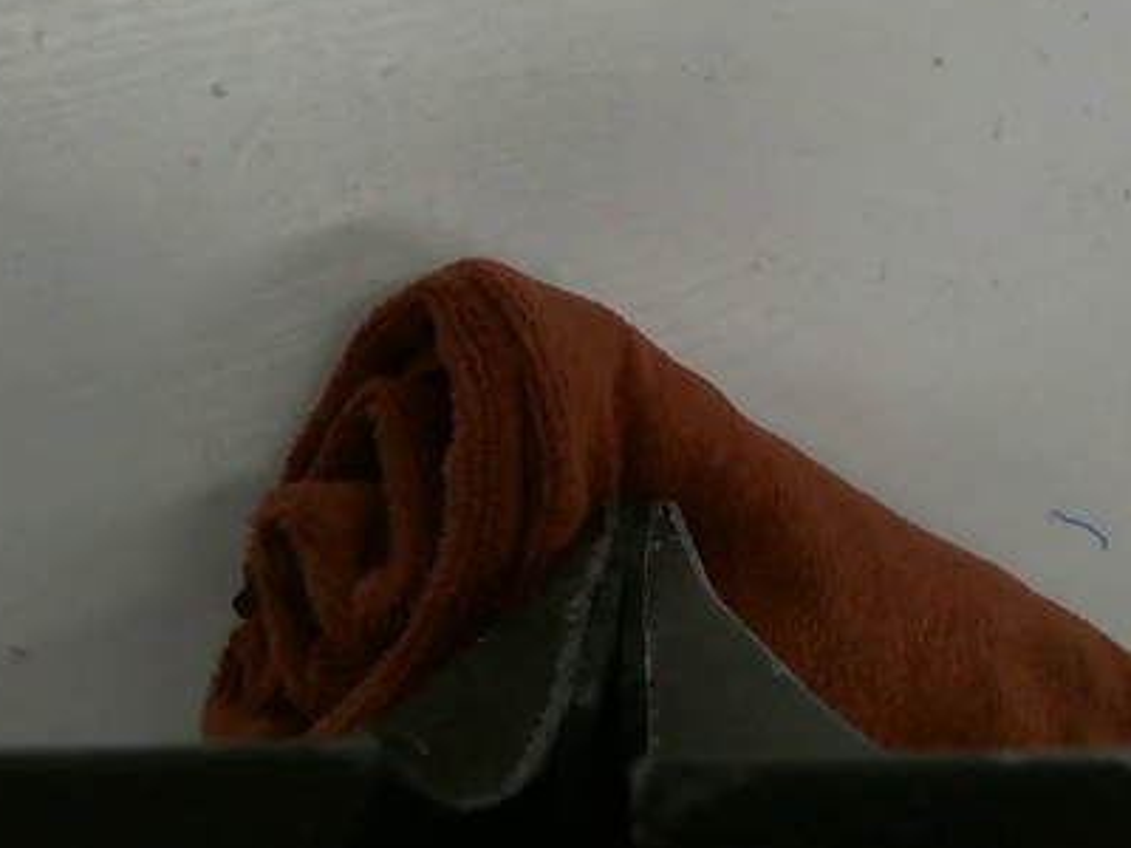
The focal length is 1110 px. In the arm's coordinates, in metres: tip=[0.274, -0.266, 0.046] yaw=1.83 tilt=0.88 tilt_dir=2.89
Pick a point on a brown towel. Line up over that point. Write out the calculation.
Brown towel: pixel (490, 408)
Spot straight below the gripper: (530, 462)
Gap right in the picture ≈ -0.021 m
Gap up in the picture ≈ 0.017 m
Picture right, in the arm's axes = (cos(yaw), sin(yaw)) = (cos(1.83), sin(1.83)) = (-0.256, 0.967)
Picture up, in the arm's axes = (-sin(yaw), cos(yaw)) = (-0.967, -0.256)
Move = gap right · picture right + gap up · picture up = -0.021 · (-0.256, 0.967) + 0.017 · (-0.967, -0.256) = (-0.011, -0.025) m
Target = tip + move = (0.274, -0.266) + (-0.011, -0.025) = (0.263, -0.291) m
Length of the move = √((-0.011)² + (-0.025)²) = 0.027 m
Already lined up (within 0.02 m)? 0.027 ≥ 0.02, so no
